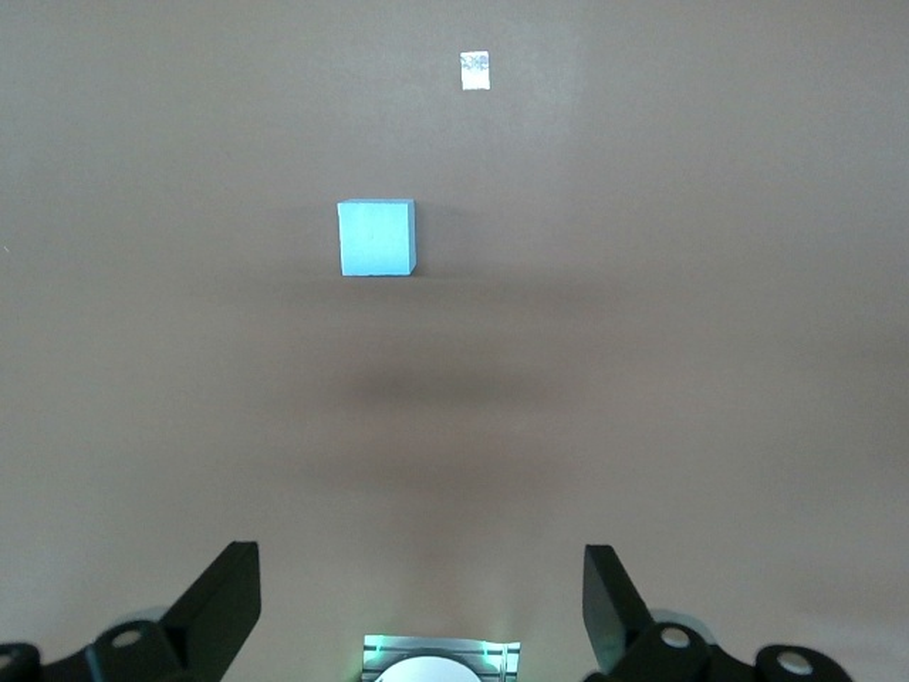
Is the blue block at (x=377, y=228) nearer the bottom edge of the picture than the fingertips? No.
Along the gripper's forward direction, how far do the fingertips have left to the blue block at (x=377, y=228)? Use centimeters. About 32 cm.
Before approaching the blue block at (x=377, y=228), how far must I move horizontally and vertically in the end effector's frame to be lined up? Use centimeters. 6 cm to the left, 14 cm up.
